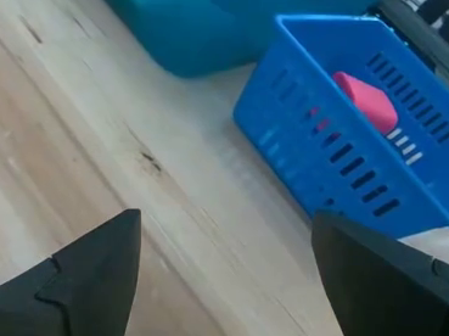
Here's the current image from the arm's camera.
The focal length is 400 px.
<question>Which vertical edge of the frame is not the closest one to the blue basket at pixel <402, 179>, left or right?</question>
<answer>left</answer>
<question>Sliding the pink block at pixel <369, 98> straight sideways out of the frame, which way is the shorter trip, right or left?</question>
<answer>right</answer>
